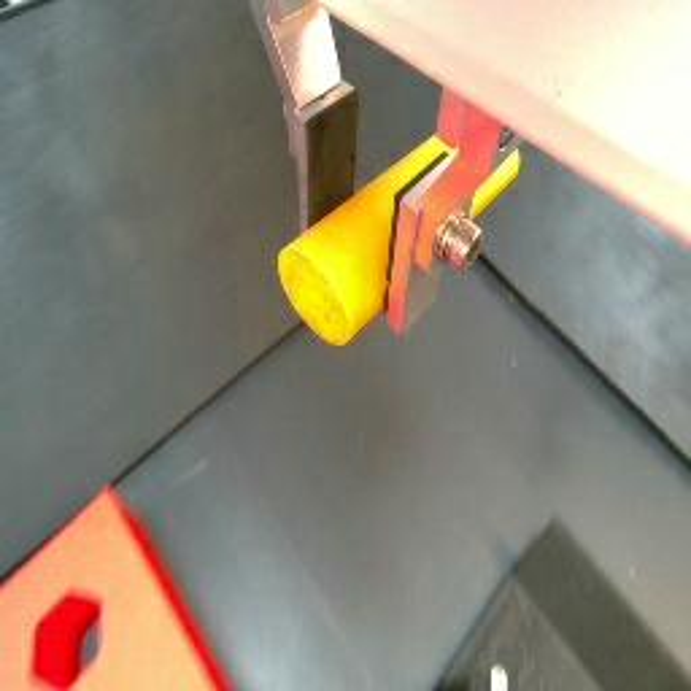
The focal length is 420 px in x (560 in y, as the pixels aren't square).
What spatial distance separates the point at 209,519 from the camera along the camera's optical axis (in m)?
0.289

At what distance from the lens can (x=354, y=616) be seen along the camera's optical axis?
26.7cm

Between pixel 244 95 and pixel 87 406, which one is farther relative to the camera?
pixel 244 95

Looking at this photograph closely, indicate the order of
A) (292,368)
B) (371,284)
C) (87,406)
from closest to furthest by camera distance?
(371,284) < (87,406) < (292,368)

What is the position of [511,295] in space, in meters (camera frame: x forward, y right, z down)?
(0.376, 0.155, -0.036)

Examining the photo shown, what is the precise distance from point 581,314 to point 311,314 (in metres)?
0.284

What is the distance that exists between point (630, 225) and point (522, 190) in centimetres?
8.4

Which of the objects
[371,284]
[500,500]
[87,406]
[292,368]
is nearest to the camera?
[371,284]

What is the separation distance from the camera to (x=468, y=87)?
2.96 inches

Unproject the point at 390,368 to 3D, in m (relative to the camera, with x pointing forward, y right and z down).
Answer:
(0.342, 0.042, 0.012)

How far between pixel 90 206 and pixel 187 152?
0.067 metres

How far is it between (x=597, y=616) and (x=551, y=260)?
205 millimetres

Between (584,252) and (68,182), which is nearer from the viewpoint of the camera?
(68,182)

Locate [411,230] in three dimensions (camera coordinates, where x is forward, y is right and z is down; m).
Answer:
(0.117, 0.020, -0.024)

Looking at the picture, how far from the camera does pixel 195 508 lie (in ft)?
0.957

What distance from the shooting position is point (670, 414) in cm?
31.2

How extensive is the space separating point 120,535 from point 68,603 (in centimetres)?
3.4

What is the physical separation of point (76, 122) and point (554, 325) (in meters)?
0.367

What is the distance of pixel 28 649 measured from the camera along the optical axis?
0.693 feet

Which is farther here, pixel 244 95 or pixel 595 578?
pixel 244 95

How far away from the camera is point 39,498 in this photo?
0.269 metres

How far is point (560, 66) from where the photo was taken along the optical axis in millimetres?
65

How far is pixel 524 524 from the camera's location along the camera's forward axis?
294 mm
